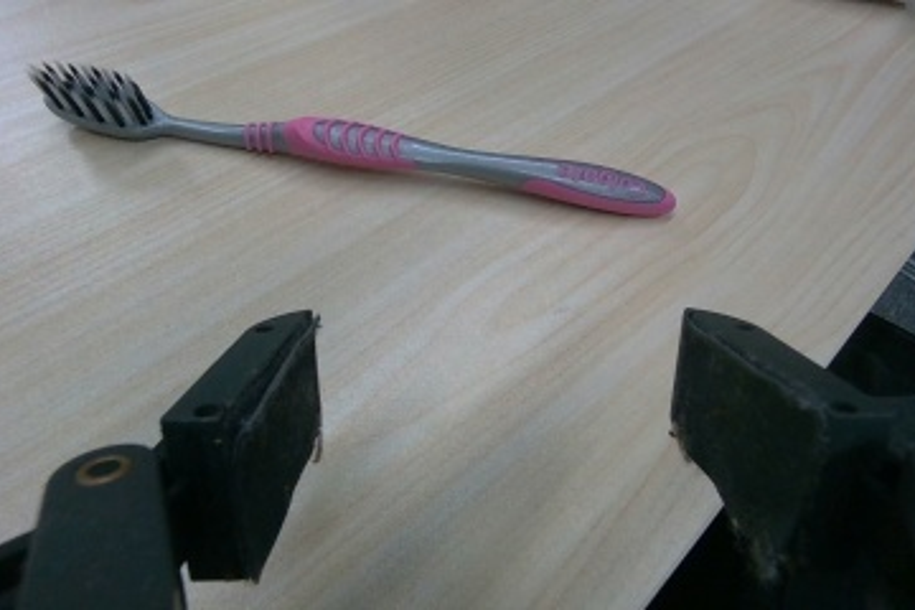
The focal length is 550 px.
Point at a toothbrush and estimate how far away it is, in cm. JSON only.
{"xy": [402, 151], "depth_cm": 15.9}
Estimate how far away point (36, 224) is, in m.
0.14
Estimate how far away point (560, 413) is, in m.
0.13
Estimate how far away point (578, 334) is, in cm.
14.5
